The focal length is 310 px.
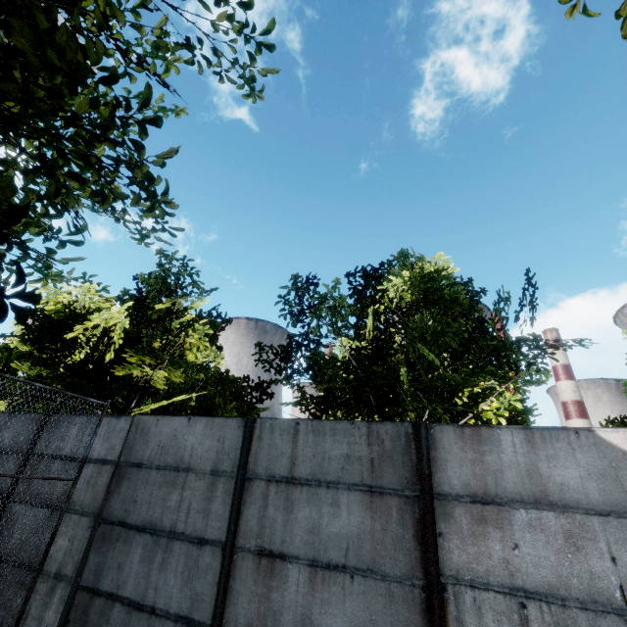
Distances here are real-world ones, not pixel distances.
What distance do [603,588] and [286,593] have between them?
12.1 feet

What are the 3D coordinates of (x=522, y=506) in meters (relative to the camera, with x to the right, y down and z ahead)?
(2.61, 2.41, 3.92)

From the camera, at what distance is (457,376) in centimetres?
740

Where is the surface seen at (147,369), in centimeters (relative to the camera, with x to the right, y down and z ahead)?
(-458, 155, 864)

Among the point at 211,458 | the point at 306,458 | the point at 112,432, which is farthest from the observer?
the point at 112,432

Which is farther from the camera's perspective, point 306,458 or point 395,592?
point 306,458

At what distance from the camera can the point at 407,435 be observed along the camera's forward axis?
461 centimetres

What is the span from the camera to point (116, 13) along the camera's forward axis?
86.7 inches

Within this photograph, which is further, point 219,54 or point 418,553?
point 418,553

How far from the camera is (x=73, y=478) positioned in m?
6.49

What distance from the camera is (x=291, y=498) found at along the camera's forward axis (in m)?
4.77

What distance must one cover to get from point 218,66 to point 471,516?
601 cm

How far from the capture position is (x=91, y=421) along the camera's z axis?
280 inches

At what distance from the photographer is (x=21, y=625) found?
5.35 metres

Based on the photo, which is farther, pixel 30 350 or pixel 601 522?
pixel 30 350

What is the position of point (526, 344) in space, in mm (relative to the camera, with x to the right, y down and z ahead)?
(4957, 718, 7293)

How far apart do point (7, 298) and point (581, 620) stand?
609 cm

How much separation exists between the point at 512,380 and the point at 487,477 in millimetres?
3642

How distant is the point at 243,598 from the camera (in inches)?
173

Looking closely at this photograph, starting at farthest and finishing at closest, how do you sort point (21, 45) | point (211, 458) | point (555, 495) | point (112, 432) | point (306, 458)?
point (112, 432)
point (211, 458)
point (306, 458)
point (555, 495)
point (21, 45)

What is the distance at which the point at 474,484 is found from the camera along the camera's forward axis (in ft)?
13.7

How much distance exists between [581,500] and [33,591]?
347 inches

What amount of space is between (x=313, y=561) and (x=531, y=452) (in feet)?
10.8
